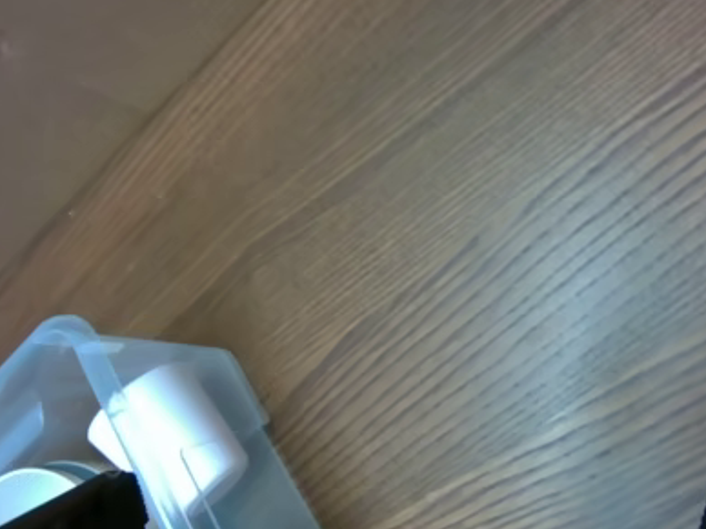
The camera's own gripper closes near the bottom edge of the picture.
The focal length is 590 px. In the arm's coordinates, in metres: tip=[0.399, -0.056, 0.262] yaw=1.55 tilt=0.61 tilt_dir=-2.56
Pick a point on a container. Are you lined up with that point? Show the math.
Container: pixel (17, 428)
Going straight down, the gripper lands at: (586, 378)
Gap right in the picture ≈ -0.354 m
Gap up in the picture ≈ -0.040 m
Picture right, in the arm's axes = (cos(yaw), sin(yaw)) = (cos(1.55), sin(1.55)) = (0.021, 1.000)
Picture up, in the arm's axes = (-sin(yaw), cos(yaw)) = (-1.000, 0.021)
Move = gap right * picture right + gap up * picture up = -0.354 * (0.021, 1.000) + (-0.040) * (-1.000, 0.021) = (0.033, -0.355) m
New position = tip + move = (0.399, -0.056) + (0.033, -0.355) = (0.432, -0.411) m
Distance to move = sqrt(0.033^2 + (-0.355)^2) = 0.357 m
Lined up (within 0.02 m)? 0.357 >= 0.02, so no
